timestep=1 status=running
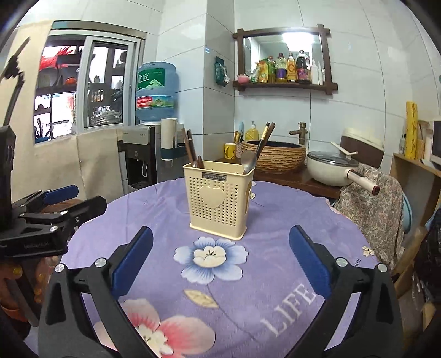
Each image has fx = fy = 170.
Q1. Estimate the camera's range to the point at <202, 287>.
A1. As far as I can tell, the point at <202, 287> is 23.5 cm from the camera.

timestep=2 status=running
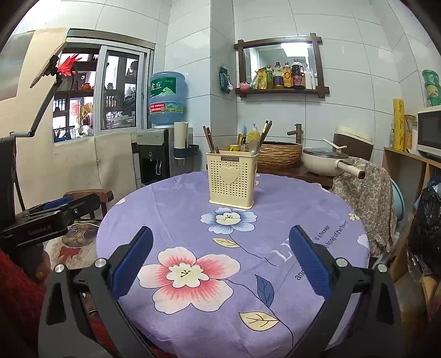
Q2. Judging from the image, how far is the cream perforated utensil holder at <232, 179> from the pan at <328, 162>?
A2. The 3D distance between the cream perforated utensil holder at <232, 179> and the pan at <328, 162> comes to 57.8 cm.

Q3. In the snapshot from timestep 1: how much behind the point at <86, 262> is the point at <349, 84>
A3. From the viewpoint, the point at <349, 84> is farther than the point at <86, 262> by approximately 53.8 cm.

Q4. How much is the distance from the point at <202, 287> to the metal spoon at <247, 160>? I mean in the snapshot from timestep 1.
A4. A string stretched from the point at <202, 287> to the metal spoon at <247, 160> would measure 26.0 cm.

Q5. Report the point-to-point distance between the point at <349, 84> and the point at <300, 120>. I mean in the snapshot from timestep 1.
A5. The direct distance between the point at <349, 84> and the point at <300, 120> works out to 49.1 cm.

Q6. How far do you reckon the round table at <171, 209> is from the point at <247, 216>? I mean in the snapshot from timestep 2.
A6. Between the round table at <171, 209> and the point at <247, 216>, the distance is 21.8 cm.

